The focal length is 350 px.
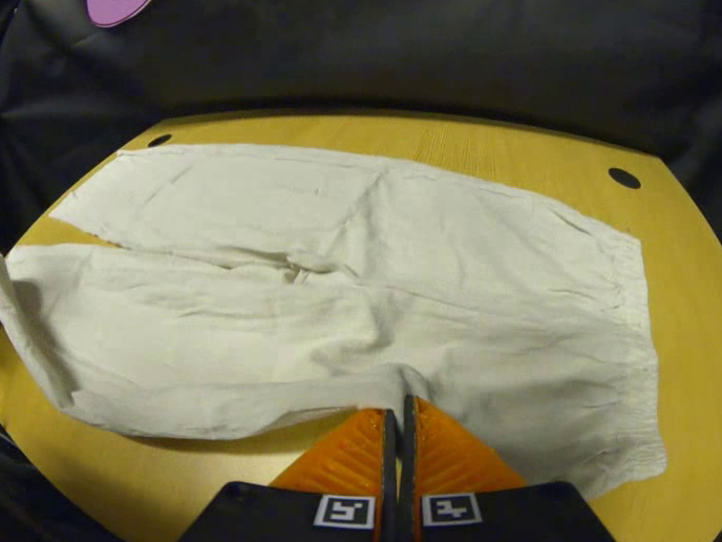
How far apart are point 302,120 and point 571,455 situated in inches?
24.71

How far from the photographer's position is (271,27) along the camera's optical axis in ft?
1.29

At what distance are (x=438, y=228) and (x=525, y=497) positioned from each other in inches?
11.11

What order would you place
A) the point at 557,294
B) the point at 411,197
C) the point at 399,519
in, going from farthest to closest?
the point at 411,197 > the point at 557,294 > the point at 399,519

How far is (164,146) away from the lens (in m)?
0.53

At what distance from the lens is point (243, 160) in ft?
1.52

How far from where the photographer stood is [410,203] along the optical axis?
1.162 ft

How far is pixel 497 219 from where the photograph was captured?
1.041 feet

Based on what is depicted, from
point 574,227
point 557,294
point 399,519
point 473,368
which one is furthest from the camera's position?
point 574,227

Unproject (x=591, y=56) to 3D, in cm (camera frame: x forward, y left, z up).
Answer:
(31.9, -33.3, 36.8)

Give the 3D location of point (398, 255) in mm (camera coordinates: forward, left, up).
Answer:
(295, -32, 15)

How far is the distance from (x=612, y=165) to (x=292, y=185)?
1.566ft

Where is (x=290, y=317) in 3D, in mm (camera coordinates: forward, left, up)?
(257, 55, -41)

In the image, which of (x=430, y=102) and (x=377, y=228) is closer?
(x=377, y=228)

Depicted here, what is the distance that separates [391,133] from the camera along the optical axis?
483mm

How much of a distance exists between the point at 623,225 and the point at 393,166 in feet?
0.98

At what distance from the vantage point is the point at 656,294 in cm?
23.6

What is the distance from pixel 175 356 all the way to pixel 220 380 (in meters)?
0.05

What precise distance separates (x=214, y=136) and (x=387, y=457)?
62.7 centimetres

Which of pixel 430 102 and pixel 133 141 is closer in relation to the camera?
pixel 430 102

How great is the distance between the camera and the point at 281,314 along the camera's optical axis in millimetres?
260

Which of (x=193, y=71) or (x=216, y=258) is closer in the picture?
(x=216, y=258)

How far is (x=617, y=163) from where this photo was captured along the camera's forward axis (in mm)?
401
